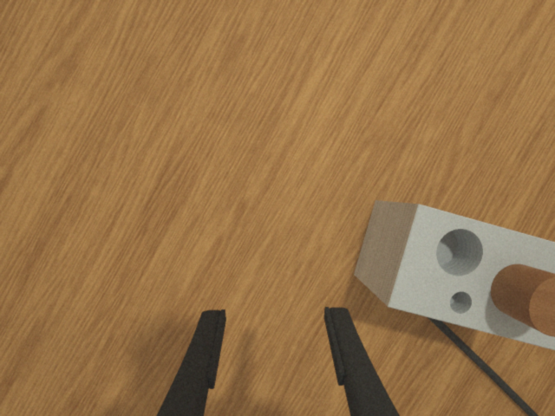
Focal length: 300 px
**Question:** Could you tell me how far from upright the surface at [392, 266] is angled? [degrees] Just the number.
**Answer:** 0

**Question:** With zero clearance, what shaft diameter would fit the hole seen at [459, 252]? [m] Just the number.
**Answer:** 0.026

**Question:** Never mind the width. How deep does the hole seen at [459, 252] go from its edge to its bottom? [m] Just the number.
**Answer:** 0.022

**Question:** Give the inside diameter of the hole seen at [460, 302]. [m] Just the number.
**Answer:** 0.012

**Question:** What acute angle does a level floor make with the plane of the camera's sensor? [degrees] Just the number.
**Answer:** 4

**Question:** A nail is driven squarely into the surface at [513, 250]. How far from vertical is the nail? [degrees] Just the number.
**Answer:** 0

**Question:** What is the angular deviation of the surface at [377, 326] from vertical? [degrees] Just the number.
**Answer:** 90

